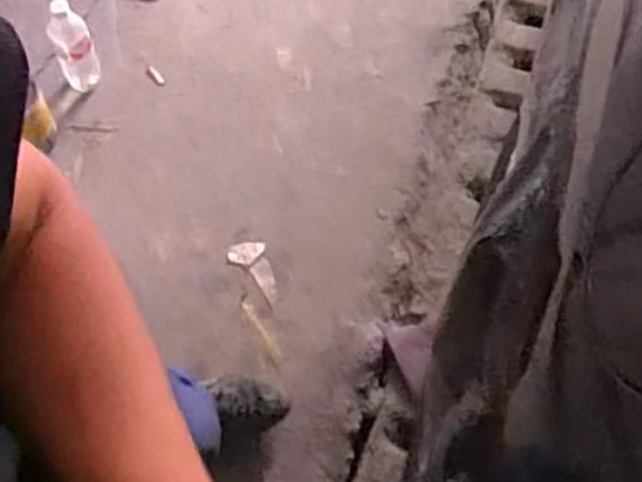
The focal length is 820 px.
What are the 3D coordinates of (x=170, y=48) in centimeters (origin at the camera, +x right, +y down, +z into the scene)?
(-30.8, -39.3, 165.9)

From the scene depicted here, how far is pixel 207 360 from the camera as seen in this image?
134.4 centimetres

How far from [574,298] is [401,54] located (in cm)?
115.4

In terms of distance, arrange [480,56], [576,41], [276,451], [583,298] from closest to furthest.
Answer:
[583,298] < [576,41] < [276,451] < [480,56]

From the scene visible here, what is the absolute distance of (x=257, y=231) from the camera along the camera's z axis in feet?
4.934

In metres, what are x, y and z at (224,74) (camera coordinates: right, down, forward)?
(-0.195, -0.335, 1.636)

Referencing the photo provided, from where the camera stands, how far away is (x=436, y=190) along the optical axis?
159.6 centimetres

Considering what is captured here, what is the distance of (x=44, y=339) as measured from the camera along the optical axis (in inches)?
15.37

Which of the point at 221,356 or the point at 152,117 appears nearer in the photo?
the point at 221,356

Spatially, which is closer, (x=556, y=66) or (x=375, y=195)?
(x=556, y=66)

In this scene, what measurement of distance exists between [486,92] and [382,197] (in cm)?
35.7

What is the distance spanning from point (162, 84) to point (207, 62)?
10.6cm

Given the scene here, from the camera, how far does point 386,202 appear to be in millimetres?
1552

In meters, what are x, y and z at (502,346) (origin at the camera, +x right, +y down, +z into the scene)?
(0.138, 0.080, 0.631)

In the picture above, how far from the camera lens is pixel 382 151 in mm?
1592

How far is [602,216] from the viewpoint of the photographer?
1.873 ft

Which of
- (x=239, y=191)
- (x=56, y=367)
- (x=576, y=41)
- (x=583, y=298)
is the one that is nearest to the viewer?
(x=56, y=367)

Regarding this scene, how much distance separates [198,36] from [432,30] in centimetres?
48.7

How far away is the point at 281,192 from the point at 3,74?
1196mm

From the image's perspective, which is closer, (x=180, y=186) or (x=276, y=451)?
(x=276, y=451)

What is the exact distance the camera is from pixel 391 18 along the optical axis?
1.672 m

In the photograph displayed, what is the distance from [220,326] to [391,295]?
31.9cm

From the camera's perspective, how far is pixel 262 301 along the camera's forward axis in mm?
1436
